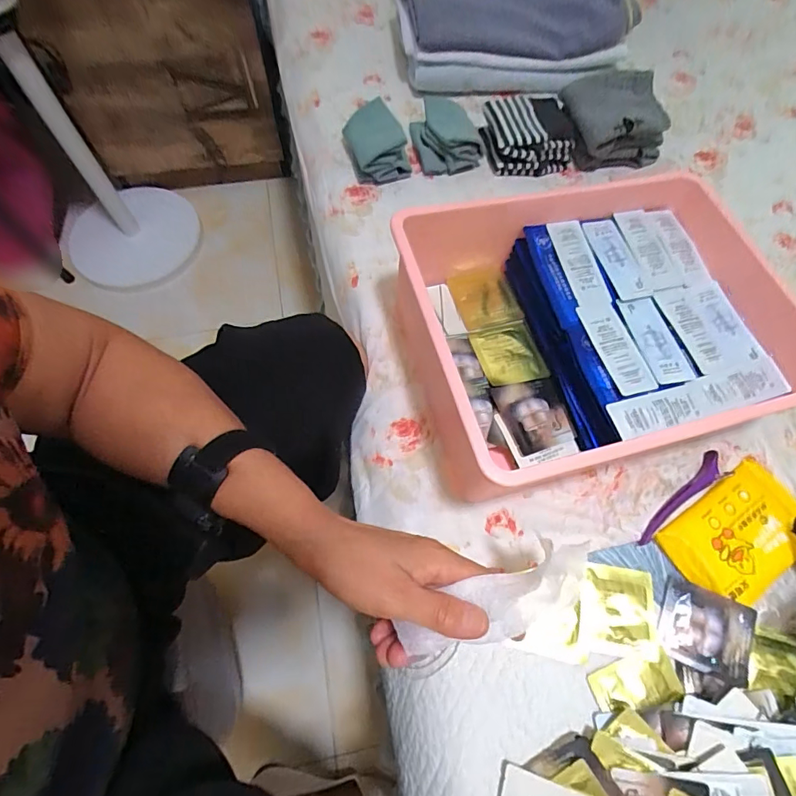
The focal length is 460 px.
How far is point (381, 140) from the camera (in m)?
0.505
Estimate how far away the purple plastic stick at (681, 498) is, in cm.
39.2
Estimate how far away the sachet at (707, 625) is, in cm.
35.6
